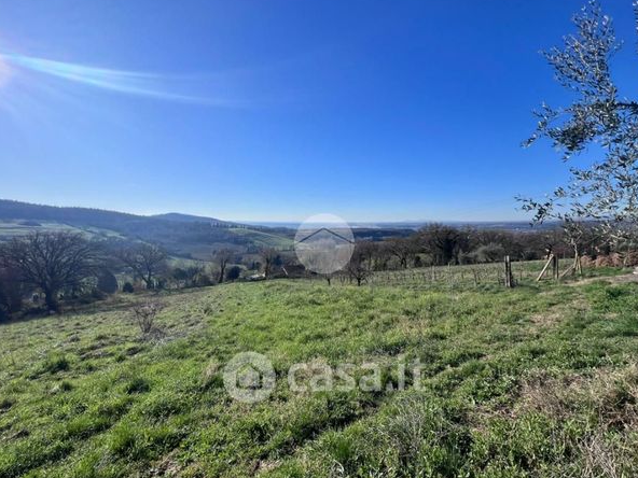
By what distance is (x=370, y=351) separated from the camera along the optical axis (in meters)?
7.74

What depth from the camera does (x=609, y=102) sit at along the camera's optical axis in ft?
11.0

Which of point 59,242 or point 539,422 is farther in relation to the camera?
point 59,242

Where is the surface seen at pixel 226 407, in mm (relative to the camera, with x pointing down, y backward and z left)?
(3169, -5721, 1719)

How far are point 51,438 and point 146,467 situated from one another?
2.25 meters

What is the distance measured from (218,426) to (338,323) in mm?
5989

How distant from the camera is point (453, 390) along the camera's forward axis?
519cm

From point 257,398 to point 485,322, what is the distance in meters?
6.99

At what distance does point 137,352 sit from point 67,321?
1783 cm

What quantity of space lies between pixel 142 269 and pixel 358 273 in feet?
155

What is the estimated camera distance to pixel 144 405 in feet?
19.7

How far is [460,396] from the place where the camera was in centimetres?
480

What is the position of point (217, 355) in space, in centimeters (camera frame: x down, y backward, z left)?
(335, -873, 289)

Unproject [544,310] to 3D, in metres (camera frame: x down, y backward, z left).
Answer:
(2.34, -9.77, -7.34)

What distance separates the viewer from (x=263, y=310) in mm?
14197

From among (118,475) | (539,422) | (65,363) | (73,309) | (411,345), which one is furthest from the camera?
(73,309)

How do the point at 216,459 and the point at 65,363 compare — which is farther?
the point at 65,363

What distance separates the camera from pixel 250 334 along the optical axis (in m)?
10.5

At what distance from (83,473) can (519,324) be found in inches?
395

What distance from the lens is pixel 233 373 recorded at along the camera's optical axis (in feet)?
23.7

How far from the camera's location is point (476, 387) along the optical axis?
16.5 feet

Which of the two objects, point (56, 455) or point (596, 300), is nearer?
point (56, 455)

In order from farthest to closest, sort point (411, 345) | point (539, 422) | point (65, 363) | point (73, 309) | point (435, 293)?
point (73, 309) → point (435, 293) → point (65, 363) → point (411, 345) → point (539, 422)
